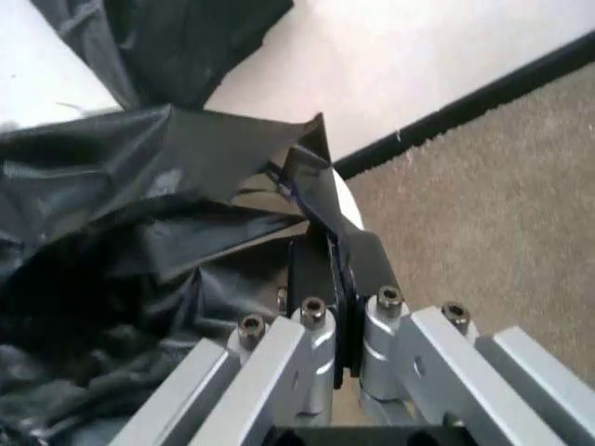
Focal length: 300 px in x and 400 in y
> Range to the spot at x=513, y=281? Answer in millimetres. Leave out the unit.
476
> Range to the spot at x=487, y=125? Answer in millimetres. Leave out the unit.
571
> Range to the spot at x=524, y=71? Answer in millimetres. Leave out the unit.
522
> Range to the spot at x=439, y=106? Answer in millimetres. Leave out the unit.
573
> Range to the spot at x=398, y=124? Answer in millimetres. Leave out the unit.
602
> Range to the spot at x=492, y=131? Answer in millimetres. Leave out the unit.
563
